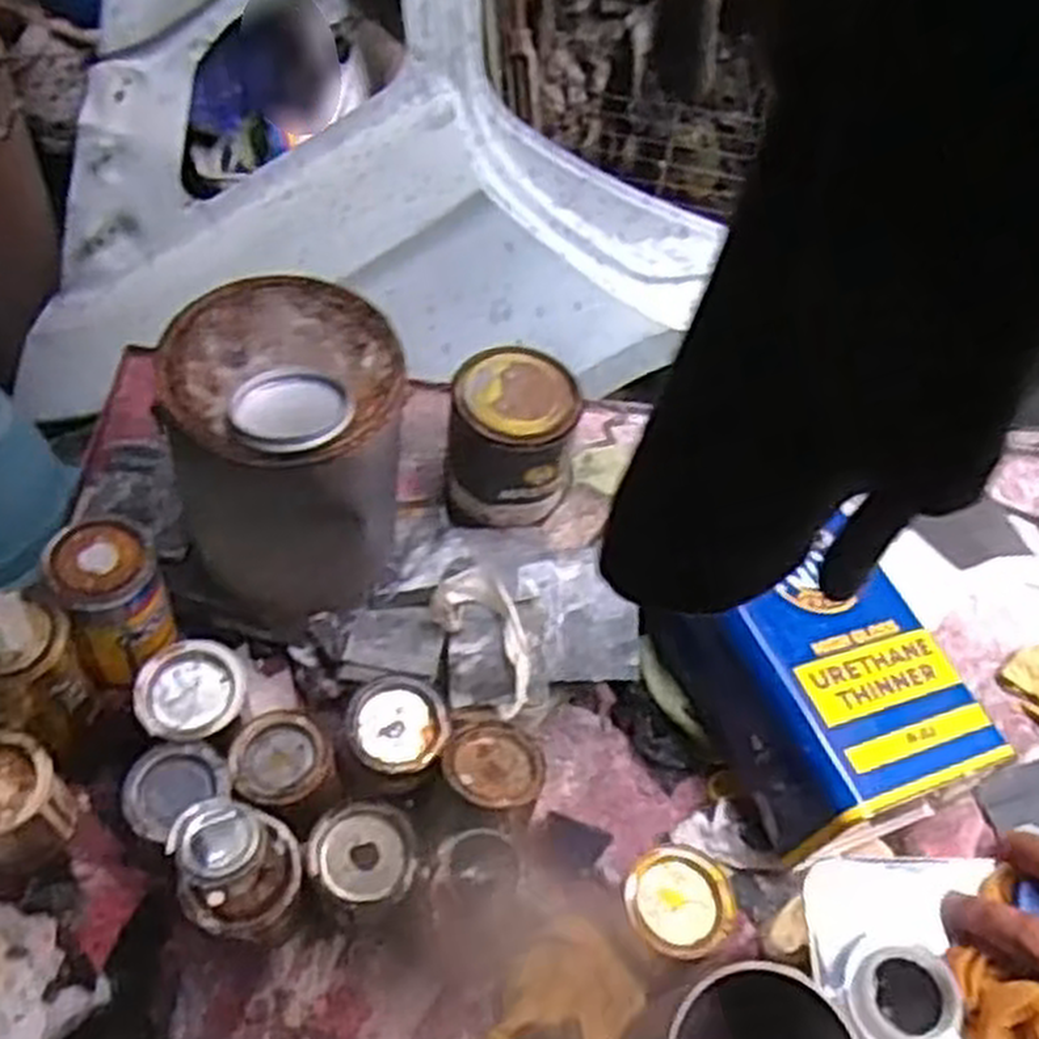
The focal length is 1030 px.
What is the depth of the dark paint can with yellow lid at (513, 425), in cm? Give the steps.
Opposite edges: (513, 345), (513, 527)
Physical size ≈ 15.1 cm
Size in the image = 527 − 345 = 182 px
Depth = focal length × physical size ÷ size in the image = 1030 × 15.1 ÷ 182 = 85.5 cm
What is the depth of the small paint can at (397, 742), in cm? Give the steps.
Opposite edges: (396, 676), (396, 795)
Physical size ≈ 8.6 cm
Size in the image = 795 − 676 = 119 px
Depth = focal length × physical size ÷ size in the image = 1030 × 8.6 ÷ 119 = 74.4 cm
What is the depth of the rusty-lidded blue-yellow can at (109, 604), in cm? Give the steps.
Opposite edges: (60, 531), (132, 686)
Physical size ≈ 12.2 cm
Size in the image = √((132 − 60)² + (686 − 531)²) = 171 px
Depth = focal length × physical size ÷ size in the image = 1030 × 12.2 ÷ 171 = 73.5 cm
